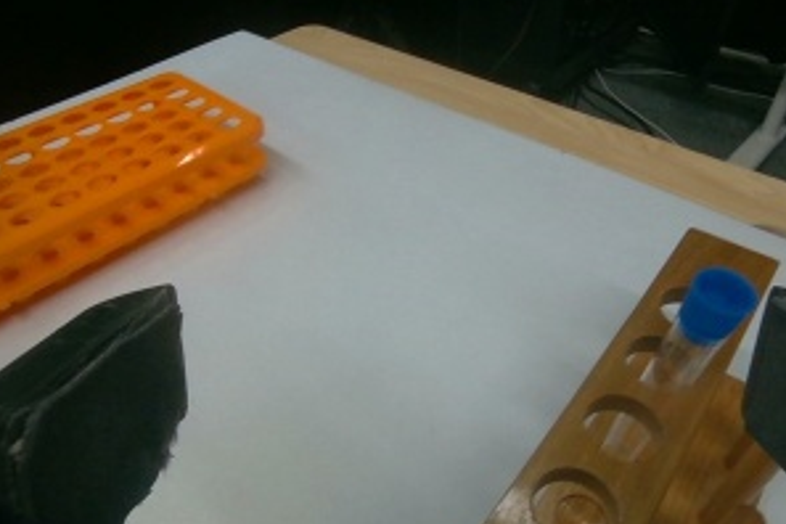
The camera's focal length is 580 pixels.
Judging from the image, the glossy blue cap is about 0.9 inches long.
